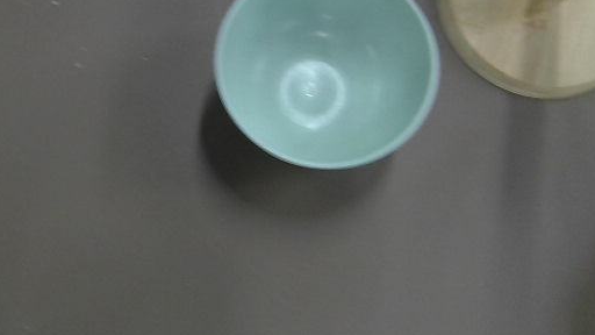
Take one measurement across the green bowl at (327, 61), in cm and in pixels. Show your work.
Actual span: about 13.5 cm
Opposite edges: (215, 64), (438, 64)
Span in the image = 438 - 215 = 223 px
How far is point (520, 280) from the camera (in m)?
0.36
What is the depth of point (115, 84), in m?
0.38
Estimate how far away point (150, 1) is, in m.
0.39
